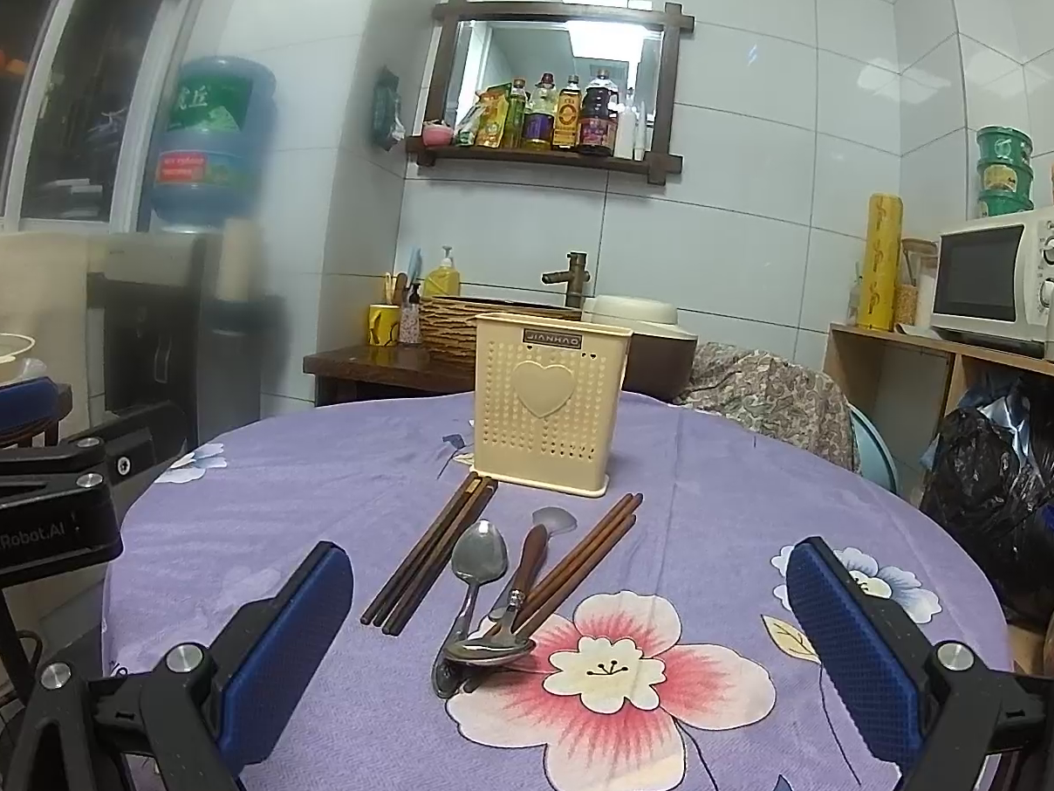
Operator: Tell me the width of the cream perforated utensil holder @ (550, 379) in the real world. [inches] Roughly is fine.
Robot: approximately 5 inches
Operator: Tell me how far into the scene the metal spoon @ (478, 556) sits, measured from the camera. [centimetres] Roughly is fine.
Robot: approximately 34 centimetres
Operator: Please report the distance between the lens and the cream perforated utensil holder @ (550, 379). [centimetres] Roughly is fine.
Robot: approximately 48 centimetres
